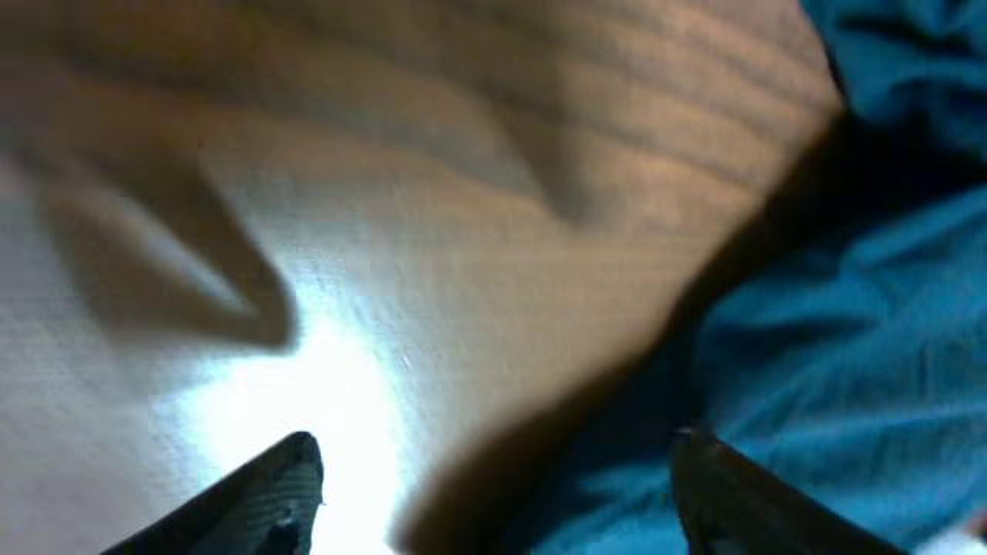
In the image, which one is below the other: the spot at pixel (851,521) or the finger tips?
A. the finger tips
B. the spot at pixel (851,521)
B.
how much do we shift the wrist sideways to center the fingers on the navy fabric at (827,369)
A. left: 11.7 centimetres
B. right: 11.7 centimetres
B.
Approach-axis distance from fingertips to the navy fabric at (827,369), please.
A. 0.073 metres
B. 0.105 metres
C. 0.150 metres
A.
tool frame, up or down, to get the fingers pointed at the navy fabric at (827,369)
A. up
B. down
B.
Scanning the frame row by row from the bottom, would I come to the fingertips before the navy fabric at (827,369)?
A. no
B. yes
B.
